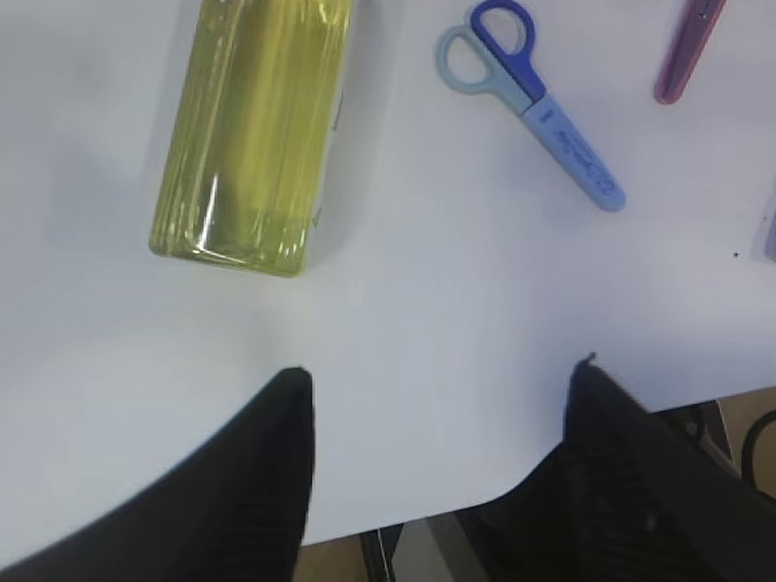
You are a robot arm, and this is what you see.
Q: As viewed from the wrist camera, by how much is the blue scissors at x=530, y=99 above or below the gripper's line?
A: up by 20 mm
Q: What lateral offset do the fingertips have to make up to be aligned with the bottle at x=262, y=105?
A: left by 68 mm
Q: How far in front of the tool tip does the blue scissors at x=530, y=99 sit along the approach axis, ignoring sideways offset?
A: 226 mm
Q: Could you work out how far sideways the hand must move to line up with the blue scissors at x=530, y=99?
A: right by 46 mm
Q: Work out whether, in its camera frame, the gripper shifts up or down to point straight at the bottle at x=262, y=105.
A: up
Q: The bottle at x=262, y=105 — depth?
A: 257 mm
